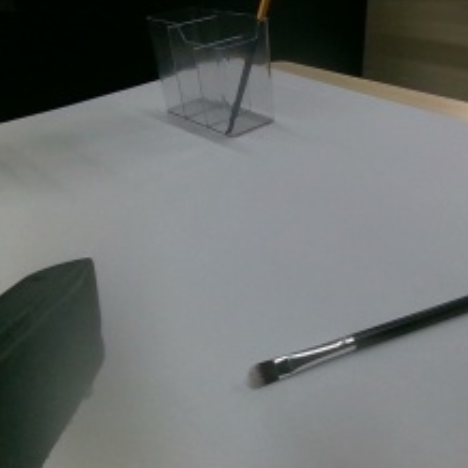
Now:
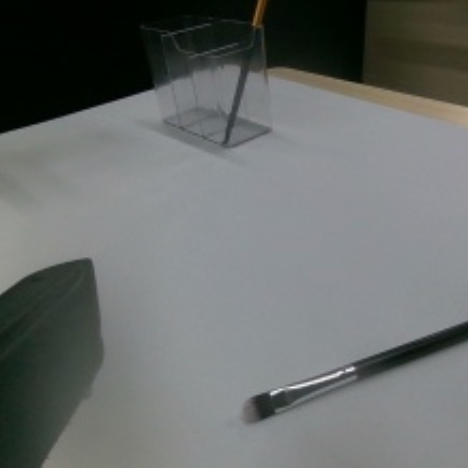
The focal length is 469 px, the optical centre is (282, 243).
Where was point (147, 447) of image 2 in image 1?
[159, 409]
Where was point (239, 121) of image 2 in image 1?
[242, 111]
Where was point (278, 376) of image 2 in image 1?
[281, 347]
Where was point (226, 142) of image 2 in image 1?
[230, 132]
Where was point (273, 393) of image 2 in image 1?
[277, 361]
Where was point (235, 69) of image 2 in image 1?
[239, 62]
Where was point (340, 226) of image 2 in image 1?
[340, 212]
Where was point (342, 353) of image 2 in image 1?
[341, 326]
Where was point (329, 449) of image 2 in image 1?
[329, 411]
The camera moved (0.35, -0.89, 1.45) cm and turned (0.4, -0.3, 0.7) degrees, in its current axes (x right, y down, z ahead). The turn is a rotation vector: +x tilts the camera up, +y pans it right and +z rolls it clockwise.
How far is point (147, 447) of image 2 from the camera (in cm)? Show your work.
Same point in image 1: (159, 409)
Lens distortion: small
With the camera's turn undone = (159, 409) rotated by (-0.4, 0.3, -0.7) degrees = (163, 414)
Disparity in y = 414 − 447 = -33 px
Pixels from centre = 414 − 243 = 171 px
Depth = (focal length × move down − pixels from centre × move ahead) / disparity = (469 × (-0.89) − 171 × 1.45) / (-33) = (-417.41 − 247.95) / (-33) = -665.36 / (-33) = 20.2 cm
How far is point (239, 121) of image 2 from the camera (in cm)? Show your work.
Same point in image 1: (242, 111)
Lens distortion: small
With the camera's turn undone = (242, 111) rotated by (-0.4, 0.3, -0.7) degrees = (243, 115)
Disparity in y = 115 − 121 = -6 px, too small to triangulate
Depth ≈ 44.8 cm
